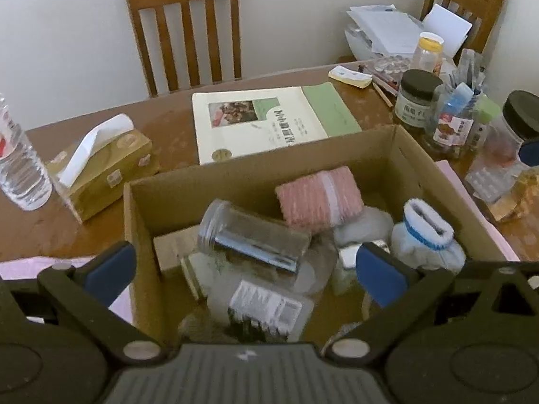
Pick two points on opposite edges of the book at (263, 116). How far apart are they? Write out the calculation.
Physical size ≈ 23.0 cm
Endpoints: (195, 129), (342, 101)
Size in pixels = √((342 − 195)² + (129 − 101)²) = 150 px
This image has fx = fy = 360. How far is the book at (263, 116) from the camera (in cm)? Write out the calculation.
Distance from the camera = focal length × physical size / size in pixels = 360 × 23.0 / 150 = 55.2 cm
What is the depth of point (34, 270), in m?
0.354
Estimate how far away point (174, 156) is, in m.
0.496
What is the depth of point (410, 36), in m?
1.033
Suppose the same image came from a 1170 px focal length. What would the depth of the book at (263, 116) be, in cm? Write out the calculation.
Distance from the camera = focal length × physical size / size in pixels = 1170 × 23.0 / 150 = 179.4 cm
